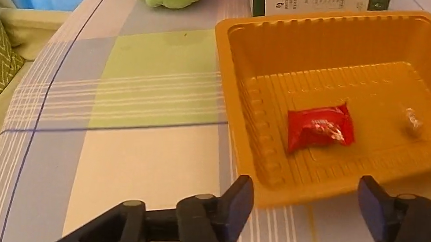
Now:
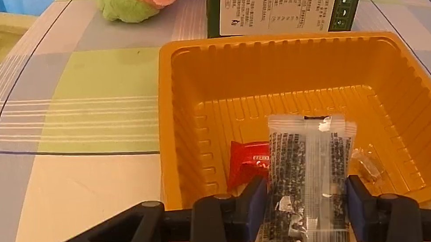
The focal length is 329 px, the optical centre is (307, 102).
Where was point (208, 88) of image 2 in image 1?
[260, 63]
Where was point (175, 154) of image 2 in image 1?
[243, 118]
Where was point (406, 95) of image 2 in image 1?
out of view
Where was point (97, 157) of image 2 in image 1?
[152, 130]
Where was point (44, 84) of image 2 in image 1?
[91, 66]
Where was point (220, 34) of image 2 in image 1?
[267, 15]
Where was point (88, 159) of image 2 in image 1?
[143, 131]
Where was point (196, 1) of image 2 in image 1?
out of view
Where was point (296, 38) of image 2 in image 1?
[342, 16]
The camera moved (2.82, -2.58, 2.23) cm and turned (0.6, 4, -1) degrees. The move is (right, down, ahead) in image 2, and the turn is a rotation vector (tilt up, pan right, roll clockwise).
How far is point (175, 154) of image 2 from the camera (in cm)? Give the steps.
Same point in image 1: (243, 118)
Lens distortion: too large to triangulate
Depth: about 22.3 cm
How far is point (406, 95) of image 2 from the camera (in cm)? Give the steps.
Same point in image 1: out of view, so can't triangulate
Depth: about 35.8 cm
